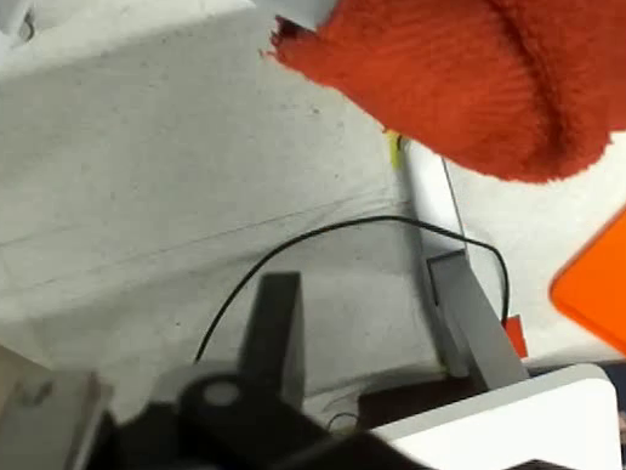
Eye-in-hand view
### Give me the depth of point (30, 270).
4.5 ft

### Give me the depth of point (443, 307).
4.5 ft

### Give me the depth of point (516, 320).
5.1 ft

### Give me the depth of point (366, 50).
0.8 ft

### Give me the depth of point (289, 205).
4.5 ft

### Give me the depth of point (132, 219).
4.4 ft

